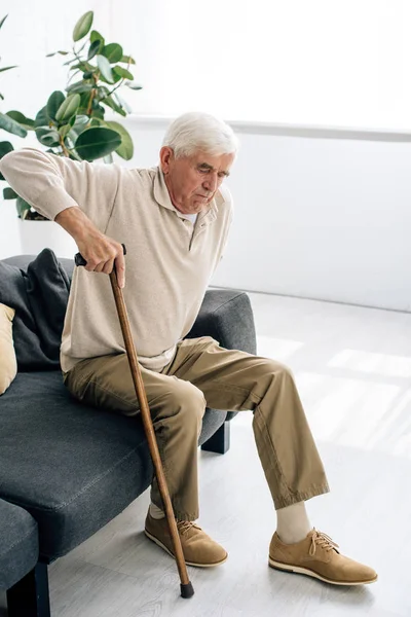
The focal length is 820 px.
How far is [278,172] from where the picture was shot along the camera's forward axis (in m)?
4.69

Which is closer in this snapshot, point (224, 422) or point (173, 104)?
point (224, 422)

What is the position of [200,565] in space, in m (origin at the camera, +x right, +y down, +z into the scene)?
(-0.01, 0.65, 2.11)

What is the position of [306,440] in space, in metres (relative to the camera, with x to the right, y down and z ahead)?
(0.26, 0.33, 2.09)

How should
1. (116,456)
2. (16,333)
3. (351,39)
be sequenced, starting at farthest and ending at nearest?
(351,39) → (16,333) → (116,456)

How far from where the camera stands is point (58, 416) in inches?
81.7

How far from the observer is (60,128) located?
3.51m

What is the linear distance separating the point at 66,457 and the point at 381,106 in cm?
309

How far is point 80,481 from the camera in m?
1.80

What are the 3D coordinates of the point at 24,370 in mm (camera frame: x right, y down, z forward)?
(-538, 184, 2447)

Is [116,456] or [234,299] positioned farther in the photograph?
[234,299]

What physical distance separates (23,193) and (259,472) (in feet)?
3.99

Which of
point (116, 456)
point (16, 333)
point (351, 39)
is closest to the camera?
point (116, 456)

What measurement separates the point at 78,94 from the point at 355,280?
1.89 m

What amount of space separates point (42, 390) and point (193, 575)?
64 cm

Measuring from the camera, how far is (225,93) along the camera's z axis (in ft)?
15.4

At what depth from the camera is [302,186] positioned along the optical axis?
15.3ft

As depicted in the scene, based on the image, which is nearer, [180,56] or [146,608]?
[146,608]

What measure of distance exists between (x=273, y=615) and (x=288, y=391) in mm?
544

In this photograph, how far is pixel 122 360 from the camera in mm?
2127

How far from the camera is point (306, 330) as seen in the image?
13.7ft

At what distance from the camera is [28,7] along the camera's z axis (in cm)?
428

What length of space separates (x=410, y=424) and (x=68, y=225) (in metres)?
1.71
